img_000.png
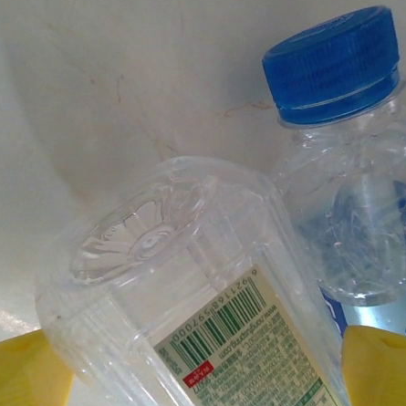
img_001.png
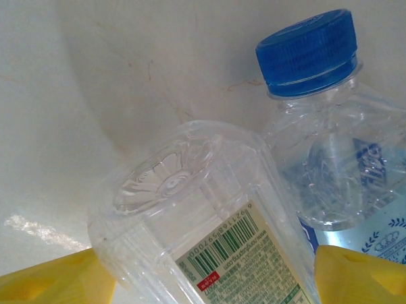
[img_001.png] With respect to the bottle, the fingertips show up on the left side of the frame.
